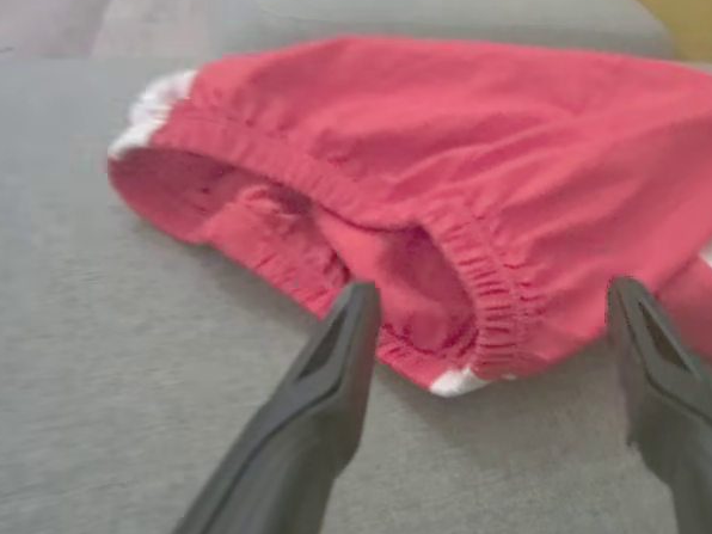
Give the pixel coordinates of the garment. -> (x=491, y=148)
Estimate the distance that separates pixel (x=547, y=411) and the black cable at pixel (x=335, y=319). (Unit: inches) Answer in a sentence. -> I don't see any black cable in this image.
